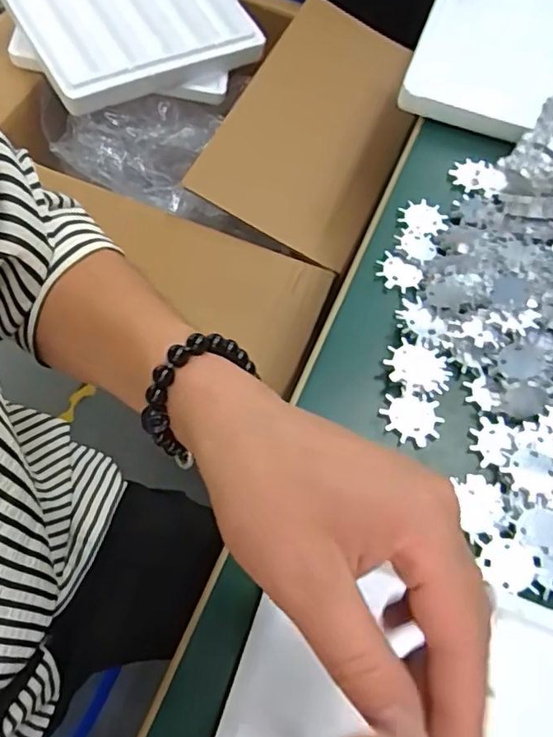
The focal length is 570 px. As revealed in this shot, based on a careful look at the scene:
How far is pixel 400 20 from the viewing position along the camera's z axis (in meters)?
1.062

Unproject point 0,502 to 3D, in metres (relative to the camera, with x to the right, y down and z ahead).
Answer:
(-0.144, 0.070, 0.289)

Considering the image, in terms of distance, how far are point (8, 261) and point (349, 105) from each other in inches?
26.25

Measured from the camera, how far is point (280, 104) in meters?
0.843

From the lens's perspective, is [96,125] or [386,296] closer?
[386,296]

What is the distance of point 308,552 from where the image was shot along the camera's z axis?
0.183 metres

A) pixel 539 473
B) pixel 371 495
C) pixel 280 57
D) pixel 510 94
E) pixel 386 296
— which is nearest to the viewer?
pixel 371 495

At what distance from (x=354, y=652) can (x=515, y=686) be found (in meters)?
0.186

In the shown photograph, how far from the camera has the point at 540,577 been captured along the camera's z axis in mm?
347

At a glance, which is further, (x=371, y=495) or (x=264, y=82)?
(x=264, y=82)

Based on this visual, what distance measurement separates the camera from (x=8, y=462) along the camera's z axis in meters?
0.283

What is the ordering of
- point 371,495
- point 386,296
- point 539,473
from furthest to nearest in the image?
point 386,296
point 539,473
point 371,495

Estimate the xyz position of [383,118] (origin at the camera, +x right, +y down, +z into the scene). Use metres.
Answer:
(0.142, -0.340, 0.782)

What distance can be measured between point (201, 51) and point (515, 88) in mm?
403

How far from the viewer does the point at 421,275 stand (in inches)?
17.78

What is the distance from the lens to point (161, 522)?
52.6 cm

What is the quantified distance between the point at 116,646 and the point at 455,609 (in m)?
0.380

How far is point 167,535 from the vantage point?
515 mm

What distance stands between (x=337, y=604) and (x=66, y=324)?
208 millimetres

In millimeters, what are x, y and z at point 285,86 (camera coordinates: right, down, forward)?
(10, -415, 841)

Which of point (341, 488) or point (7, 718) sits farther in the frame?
point (7, 718)

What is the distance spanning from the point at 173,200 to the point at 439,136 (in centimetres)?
34.9

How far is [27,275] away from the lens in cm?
29.0
